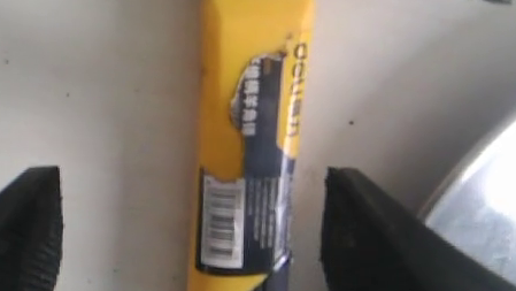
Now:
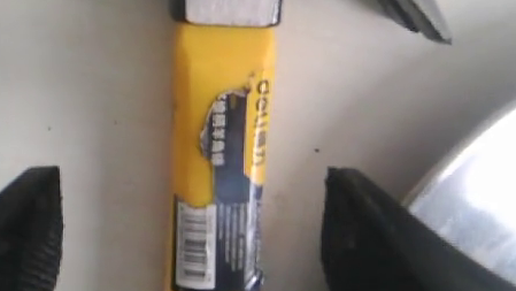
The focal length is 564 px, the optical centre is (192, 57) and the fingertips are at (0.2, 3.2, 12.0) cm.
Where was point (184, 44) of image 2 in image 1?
[216, 2]
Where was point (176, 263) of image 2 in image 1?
[201, 240]
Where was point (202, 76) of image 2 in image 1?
[234, 38]
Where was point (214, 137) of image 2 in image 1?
[245, 105]
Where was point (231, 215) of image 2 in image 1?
[261, 190]
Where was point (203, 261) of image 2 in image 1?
[231, 238]
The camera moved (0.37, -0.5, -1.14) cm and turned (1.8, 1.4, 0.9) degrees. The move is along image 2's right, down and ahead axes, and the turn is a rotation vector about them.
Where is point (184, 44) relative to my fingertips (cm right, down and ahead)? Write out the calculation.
In image 1: (216, 2)
Lens distortion: small
With the camera's turn undone = (216, 2) rotated by (-1.8, -1.4, -0.9) degrees = (201, 20)
Disparity in y = 20 - 44 = -24 px
Pixels from centre = 20 - 57 = -37 px
Depth = (focal length · move down - pixels from centre · move ahead) / disparity = (564 · (-0.5) - (-37) · (-1.14)) / (-24) = (-282 - 42.18) / (-24) = -324.18 / (-24) = 13.5 cm
Right of the camera = (x - centre x) · depth / focal length = (184 - 192) · 13.5 / 564 = -0.2 cm
Down from the camera = (y - centre y) · depth / focal length = (44 - 57) · 13.5 / 564 = -0.3 cm
From the fingertips = (right, down, depth) - fingertips = (-0.2, -0.3, 13.5) - (0.2, 3.2, 12.0) = (-0.4, -3.5, 1.5) cm
If I closed now, would that point be between the fingertips? no
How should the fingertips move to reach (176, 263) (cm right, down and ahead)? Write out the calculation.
In image 1: (201, 240)
Lens distortion: small
With the camera's turn undone = (201, 240) rotated by (-1.8, -1.4, -0.9) degrees = (190, 260)
Disparity in x = 190 - 176 = 14 px
Pixels from centre = 190 - 192 = -2 px
Depth = (focal length · move right - pixels from centre · move ahead) / disparity = (564 · 0.37 - (-2) · (-1.14)) / 14 = (208.68 - 2.28) / 14 = 206.4 / 14 = 14.7 cm
Right of the camera = (x - centre x) · depth / focal length = (176 - 192) · 14.7 / 564 = -0.4 cm
Down from the camera = (y - centre y) · depth / focal length = (263 - 57) · 14.7 / 564 = 5.4 cm
From the fingertips = (right, down, depth) - fingertips = (-0.4, 5.4, 14.7) - (0.2, 3.2, 12.0) = (-0.6, 2.2, 2.7) cm
If I closed now, would that point be between the fingertips? no
